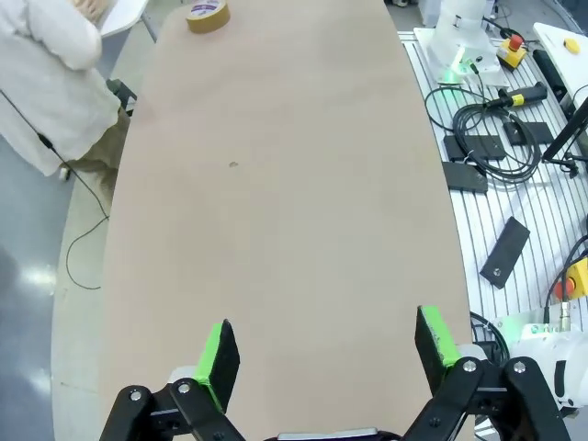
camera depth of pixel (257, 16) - 28.2 in
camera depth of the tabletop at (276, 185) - 21.2 in
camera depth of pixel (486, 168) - 24.9 in
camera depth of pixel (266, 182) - 21.3 in
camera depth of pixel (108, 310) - 19.5 in
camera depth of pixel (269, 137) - 22.6 in
